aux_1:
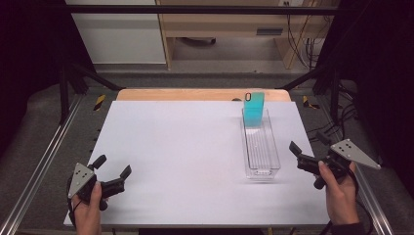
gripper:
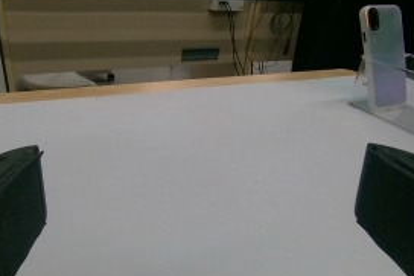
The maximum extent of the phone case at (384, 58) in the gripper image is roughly 5.9 inches.
